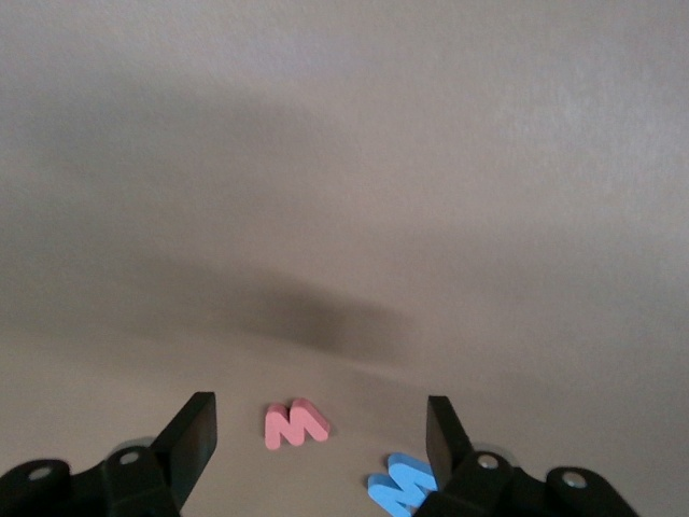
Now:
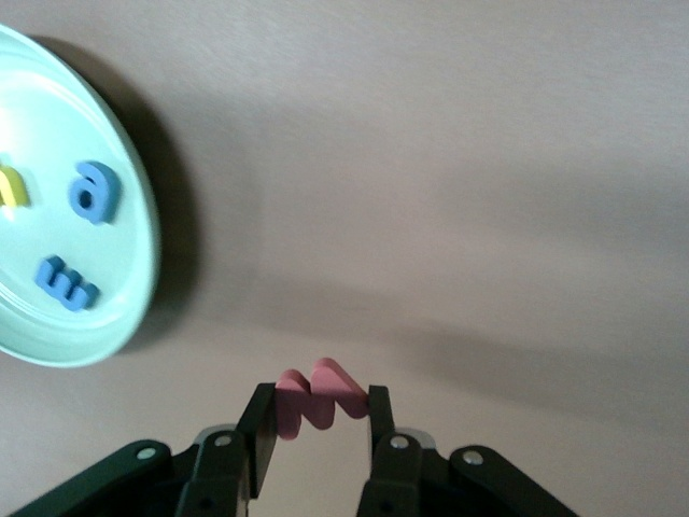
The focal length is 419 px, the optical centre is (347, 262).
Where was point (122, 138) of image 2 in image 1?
out of view
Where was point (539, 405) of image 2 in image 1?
[128, 150]
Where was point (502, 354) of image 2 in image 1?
[78, 74]
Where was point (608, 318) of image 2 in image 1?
[185, 25]
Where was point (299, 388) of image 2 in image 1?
moved
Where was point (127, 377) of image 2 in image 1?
out of view
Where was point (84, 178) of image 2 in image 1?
out of view
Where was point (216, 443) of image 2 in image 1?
on the gripper
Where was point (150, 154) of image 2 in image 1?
out of view
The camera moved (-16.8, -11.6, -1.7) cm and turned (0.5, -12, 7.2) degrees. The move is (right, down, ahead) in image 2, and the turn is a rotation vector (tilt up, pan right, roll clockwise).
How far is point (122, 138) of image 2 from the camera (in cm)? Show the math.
Match in image 1: out of view, so can't triangulate
Estimated depth ~ 20.0 cm
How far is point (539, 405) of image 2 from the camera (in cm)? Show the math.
Match in image 1: (128, 150)
Lens distortion: small
Corrected for the turn = (128, 150) rotated by (-0.5, 12, -7.2) degrees = (220, 184)
Parallax in x = 220 - 539 = -319 px
Pixels from centre = 220 - 347 = -127 px
Depth = (focal length * move right - pixels from centre * move ahead) / parallax = (419 * (-16.8) - (-127) * (-1.7)) / (-319) = (-7039.2 - 215.9) / (-319) = -7255.1 / (-319) = 22.7 cm
